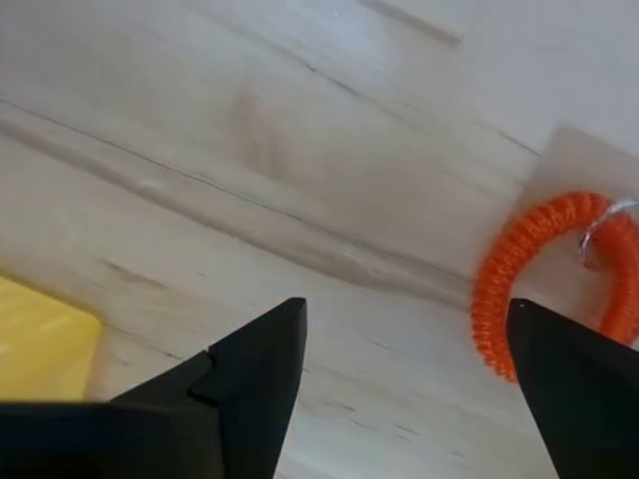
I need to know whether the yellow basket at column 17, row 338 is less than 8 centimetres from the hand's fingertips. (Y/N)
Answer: N
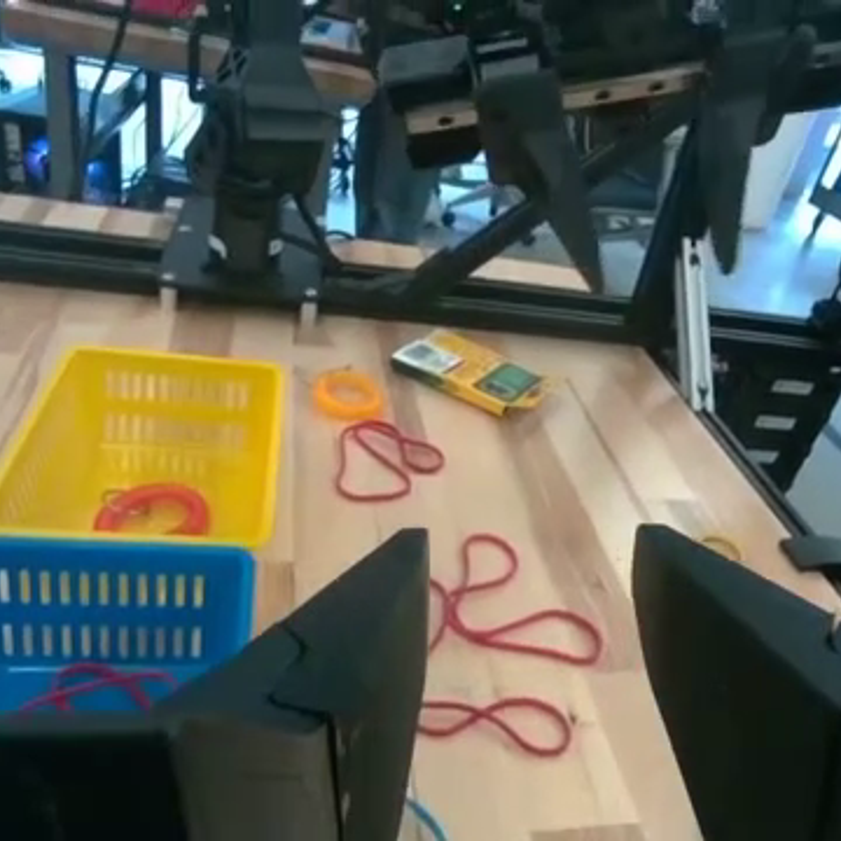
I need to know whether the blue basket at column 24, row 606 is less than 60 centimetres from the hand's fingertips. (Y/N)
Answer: Y
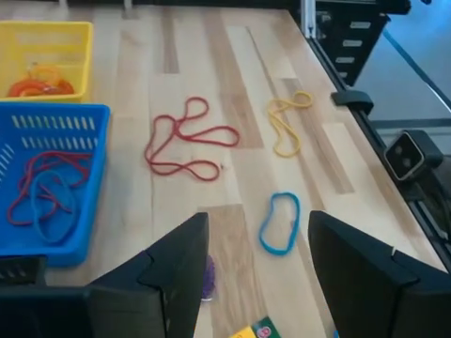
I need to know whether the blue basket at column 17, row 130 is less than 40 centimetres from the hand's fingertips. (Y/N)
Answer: Y
